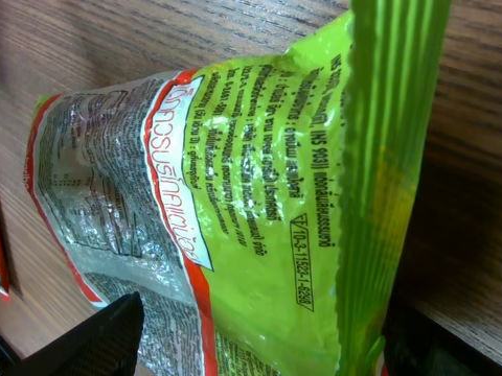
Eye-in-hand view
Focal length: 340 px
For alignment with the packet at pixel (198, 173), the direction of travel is left.
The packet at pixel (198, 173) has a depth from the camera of 0.071 m.
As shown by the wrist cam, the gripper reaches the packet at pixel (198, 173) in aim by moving up.
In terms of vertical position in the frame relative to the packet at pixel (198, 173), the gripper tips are further down.
